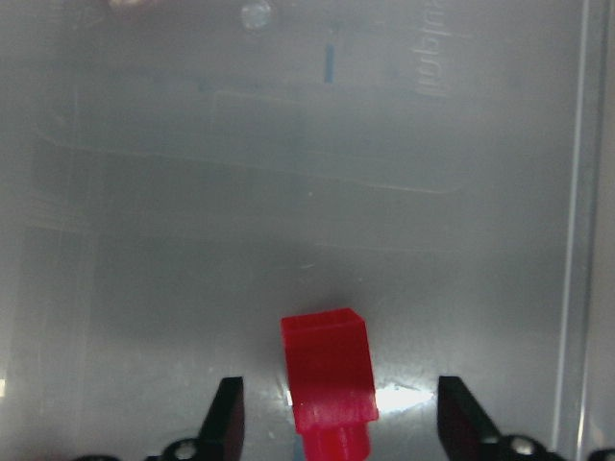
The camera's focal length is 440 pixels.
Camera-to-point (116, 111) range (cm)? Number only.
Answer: 19.0
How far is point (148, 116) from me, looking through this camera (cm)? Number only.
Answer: 19.1
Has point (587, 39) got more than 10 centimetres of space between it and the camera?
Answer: Yes.
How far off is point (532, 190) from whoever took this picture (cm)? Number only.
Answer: 20.9
